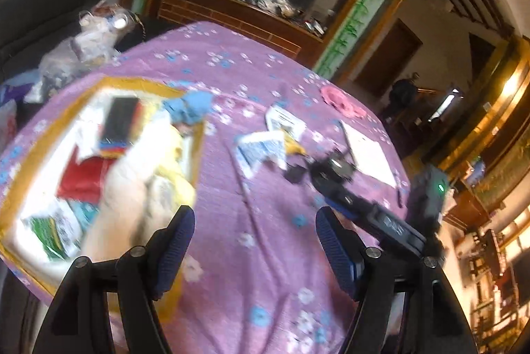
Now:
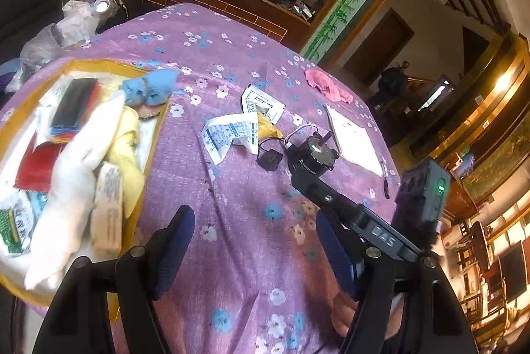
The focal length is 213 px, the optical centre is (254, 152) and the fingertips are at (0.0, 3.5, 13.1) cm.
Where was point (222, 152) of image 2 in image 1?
[254, 167]
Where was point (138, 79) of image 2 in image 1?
[177, 100]
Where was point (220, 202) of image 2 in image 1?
[254, 213]
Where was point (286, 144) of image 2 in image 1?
[309, 160]
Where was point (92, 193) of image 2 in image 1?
[146, 205]
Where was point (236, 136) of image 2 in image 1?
[267, 153]
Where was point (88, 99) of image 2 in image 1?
[132, 117]
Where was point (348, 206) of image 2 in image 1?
[364, 204]
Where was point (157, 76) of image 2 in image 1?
[195, 97]
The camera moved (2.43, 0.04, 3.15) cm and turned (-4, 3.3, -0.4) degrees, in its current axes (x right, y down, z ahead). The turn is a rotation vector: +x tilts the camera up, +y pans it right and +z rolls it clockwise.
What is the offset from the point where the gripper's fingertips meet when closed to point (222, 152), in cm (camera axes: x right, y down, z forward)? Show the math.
Same point in image 1: (254, 167)
Lens distortion: small
Corrected for the turn = (254, 167) rotated by (4, -3.3, 0.4) degrees = (242, 152)
Disparity in x = 242 - 222 = 20 px
Pixels from centre = 242 - 254 = -12 px
Depth = (focal length × move right - pixels from centre × move ahead) / disparity = (213 × 2.43 - (-12) × 3.15) / 20 = (517.59 - (-37.8)) / 20 = 555.39 / 20 = 27.8 cm
Right of the camera = (x - centre x) × depth / focal length = (222 - 254) × 27.8 / 213 = -4.2 cm
Down from the camera = (y - centre y) × depth / focal length = (152 - 152) × 27.8 / 213 = 0.0 cm
From the fingertips = (right, down, depth) - fingertips = (-4.2, 0.0, 27.8) - (0.0, 3.5, 13.1) = (-4.2, -3.5, 14.7) cm
Between the fingers? no
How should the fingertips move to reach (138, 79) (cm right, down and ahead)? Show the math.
Same point in image 1: (177, 100)
Lens distortion: too large to triangulate
Depth by eye ≈ 20.9 cm
Right of the camera ≈ -13.3 cm
Down from the camera ≈ -8.4 cm
From the fingertips = (right, down, depth) - fingertips = (-13.3, -8.4, 20.9) - (0.0, 3.5, 13.1) = (-13.3, -11.9, 7.8) cm
Between the fingers? no
